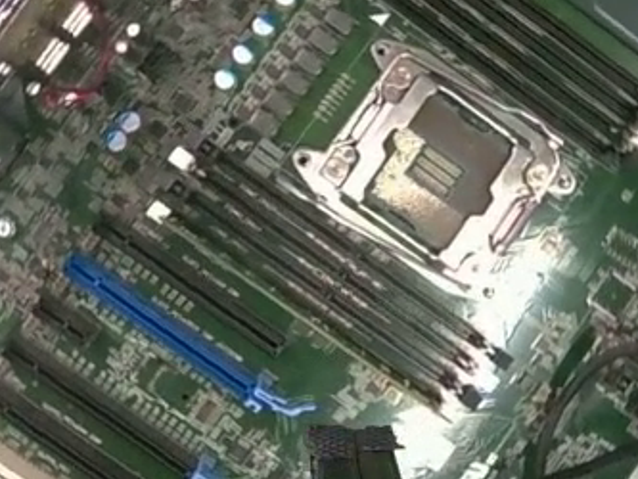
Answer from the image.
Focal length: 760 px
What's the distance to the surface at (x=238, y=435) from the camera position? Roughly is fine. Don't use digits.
thirty-two centimetres

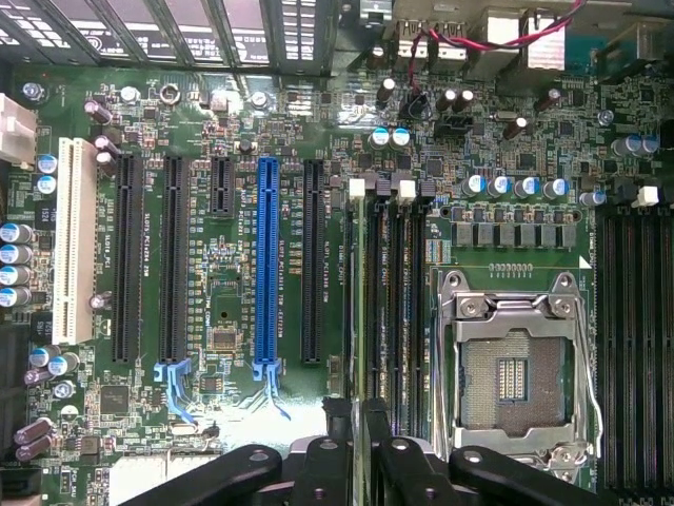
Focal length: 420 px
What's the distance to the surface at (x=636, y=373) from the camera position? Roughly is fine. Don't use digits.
twenty centimetres

